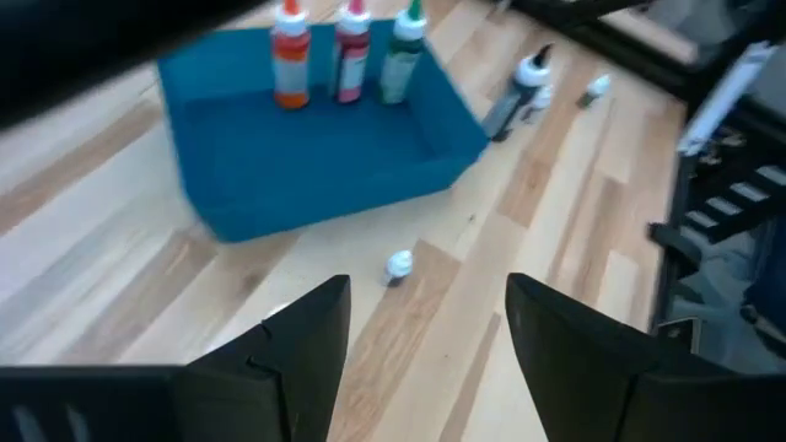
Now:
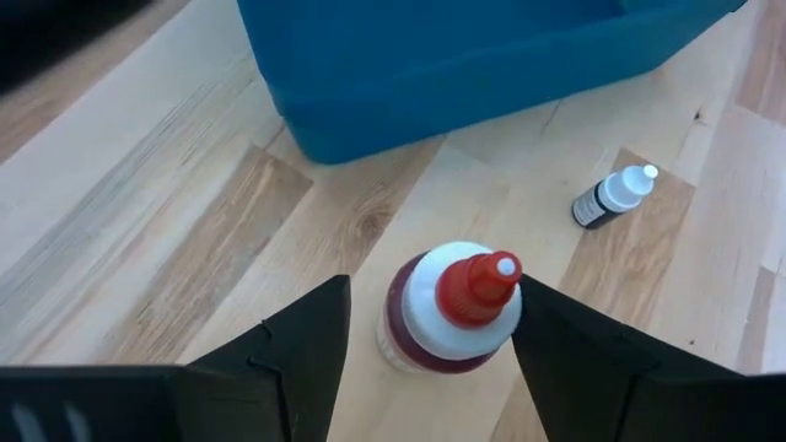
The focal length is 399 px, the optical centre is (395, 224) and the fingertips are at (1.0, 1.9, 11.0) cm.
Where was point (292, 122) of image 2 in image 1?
[205, 220]
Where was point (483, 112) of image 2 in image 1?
[331, 213]
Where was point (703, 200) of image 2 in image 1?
[466, 271]
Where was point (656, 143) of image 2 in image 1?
[442, 235]
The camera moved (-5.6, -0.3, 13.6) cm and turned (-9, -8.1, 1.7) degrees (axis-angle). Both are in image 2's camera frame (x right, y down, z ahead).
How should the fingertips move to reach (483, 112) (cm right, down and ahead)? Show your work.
Match in image 1: (331, 213)
Lens distortion: small
Without the rotation = (331, 213) rotated by (9, 8.1, -1.7) degrees = (386, 151)
Disparity in x = 386 - 483 = -97 px
Pixels from centre = 386 - 395 = -9 px
Depth = (focal length * move right - pixels from centre * move ahead) / disparity = (399 * (-5.6) - (-9) * 13.6) / (-97) = (-2234.4 - (-122.4)) / (-97) = -2112 / (-97) = 21.8 cm
Right of the camera = (x - centre x) * depth / focal length = (483 - 395) * 21.8 / 399 = 4.8 cm
Down from the camera = (y - centre y) * depth / focal length = (112 - 224) * 21.8 / 399 = -6.1 cm
From the fingertips = (right, down, depth) - fingertips = (4.8, -6.1, 21.8) - (1.0, 1.9, 11.0) = (3.8, -8.0, 10.8) cm
Would closing now pinch that exact spot? no
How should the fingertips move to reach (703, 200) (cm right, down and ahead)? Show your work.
Match in image 1: (466, 271)
Lens distortion: small
Without the rotation = (466, 271) rotated by (9, 8.1, -1.7) degrees = (526, 206)
Disparity in x = 526 - 703 = -177 px
Pixels from centre = 526 - 395 = 131 px
Depth = (focal length * move right - pixels from centre * move ahead) / disparity = (399 * (-5.6) - 131 * 13.6) / (-177) = (-2234.4 - 1781.6) / (-177) = -4016 / (-177) = 22.7 cm
Right of the camera ≈ 17.7 cm
Down from the camera ≈ -1.4 cm
From the fingertips = (right, down, depth) - fingertips = (17.7, -1.4, 22.7) - (1.0, 1.9, 11.0) = (16.7, -3.3, 11.7) cm
Would closing now pinch that exact spot? no
